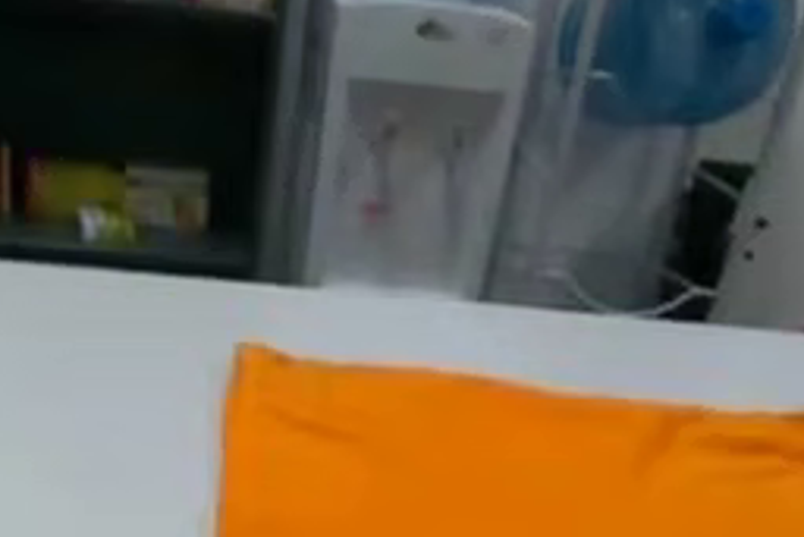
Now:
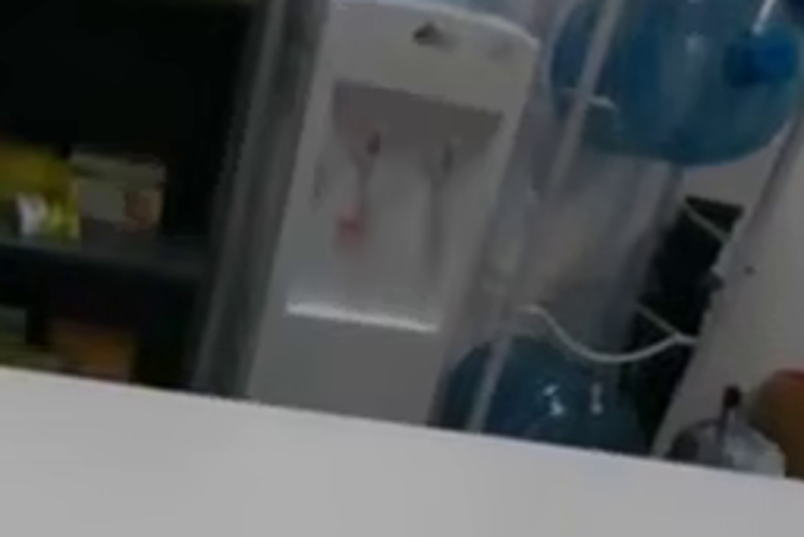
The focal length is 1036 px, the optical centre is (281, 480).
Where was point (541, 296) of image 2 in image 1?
[564, 263]
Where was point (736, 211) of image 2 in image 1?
[747, 170]
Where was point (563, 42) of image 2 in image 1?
[566, 27]
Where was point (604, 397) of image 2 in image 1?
hidden
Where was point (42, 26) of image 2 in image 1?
[91, 58]
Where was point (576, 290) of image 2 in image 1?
[600, 256]
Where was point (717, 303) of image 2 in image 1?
[732, 257]
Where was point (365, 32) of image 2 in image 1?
[372, 32]
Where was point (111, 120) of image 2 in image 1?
[158, 137]
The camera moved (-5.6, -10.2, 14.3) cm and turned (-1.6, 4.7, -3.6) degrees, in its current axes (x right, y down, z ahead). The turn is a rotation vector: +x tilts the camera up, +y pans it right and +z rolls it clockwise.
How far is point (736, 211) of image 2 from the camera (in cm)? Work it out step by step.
In image 1: (747, 170)
Lens distortion: small
Without the rotation = (747, 170) rotated by (1.6, -4.7, 3.6) degrees = (670, 176)
Parallax in x = 670 − 736 = -66 px
Pixels from centre = 670 − 281 = 389 px
Depth = (focal length × move right − pixels from centre × move ahead) / parallax = (1036 × (-5.6) − 389 × 14.3) / (-66) = (-5801.6 − 5562.7) / (-66) = -11364.3 / (-66) = 172.2 cm
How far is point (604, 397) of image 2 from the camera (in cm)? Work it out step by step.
In image 1: hidden, so can't triangulate
Estimated depth ≈ 174.3 cm
